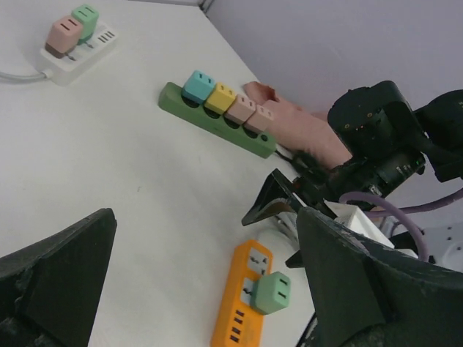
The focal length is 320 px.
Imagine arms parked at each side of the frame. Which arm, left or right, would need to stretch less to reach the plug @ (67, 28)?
left

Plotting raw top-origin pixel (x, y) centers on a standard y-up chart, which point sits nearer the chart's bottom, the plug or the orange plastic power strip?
the plug

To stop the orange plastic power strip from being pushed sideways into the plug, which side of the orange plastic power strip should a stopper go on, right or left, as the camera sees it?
left

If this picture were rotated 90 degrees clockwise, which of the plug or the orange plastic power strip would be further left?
the orange plastic power strip

